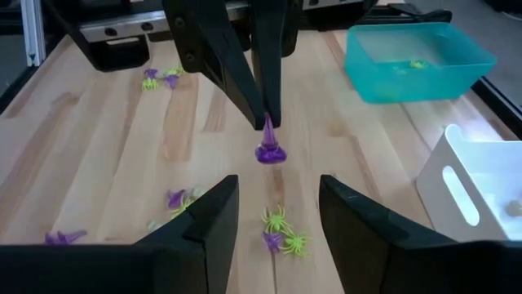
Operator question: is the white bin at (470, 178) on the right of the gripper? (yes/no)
Yes.
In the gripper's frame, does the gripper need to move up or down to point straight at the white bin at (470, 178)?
Move the gripper down.
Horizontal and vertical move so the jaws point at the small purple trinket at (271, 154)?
I'd say 0.2 in left and 0.3 in up.
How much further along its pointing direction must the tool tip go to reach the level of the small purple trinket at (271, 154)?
Close to 0.7 in.
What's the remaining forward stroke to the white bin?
The white bin: 4.0 in.
